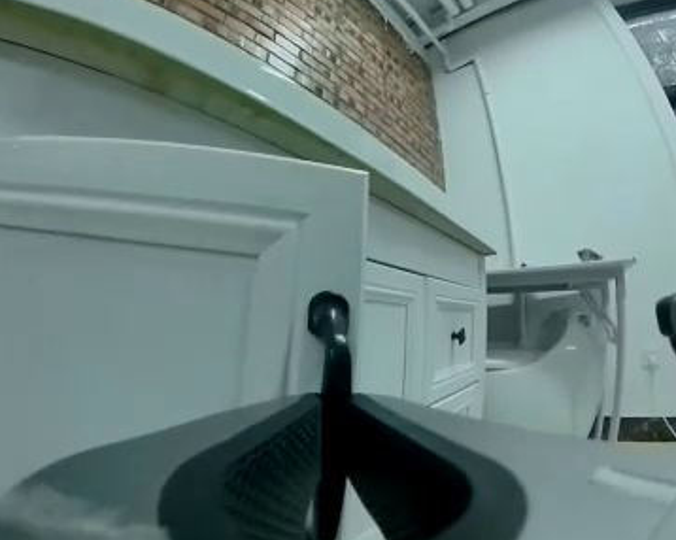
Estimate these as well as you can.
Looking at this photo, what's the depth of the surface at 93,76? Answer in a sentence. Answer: The camera sees the surface at 93,76 at a depth of 5.4 in.
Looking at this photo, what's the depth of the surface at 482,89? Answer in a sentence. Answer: The camera sees the surface at 482,89 at a depth of 61.9 in.
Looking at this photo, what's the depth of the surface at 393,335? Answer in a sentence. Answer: The camera sees the surface at 393,335 at a depth of 15.4 in.
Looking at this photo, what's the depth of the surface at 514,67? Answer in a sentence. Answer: The camera sees the surface at 514,67 at a depth of 56.5 in.
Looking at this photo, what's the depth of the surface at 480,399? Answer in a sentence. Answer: The camera sees the surface at 480,399 at a depth of 26.7 in.
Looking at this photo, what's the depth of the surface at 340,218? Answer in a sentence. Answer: The camera sees the surface at 340,218 at a depth of 5.3 in.
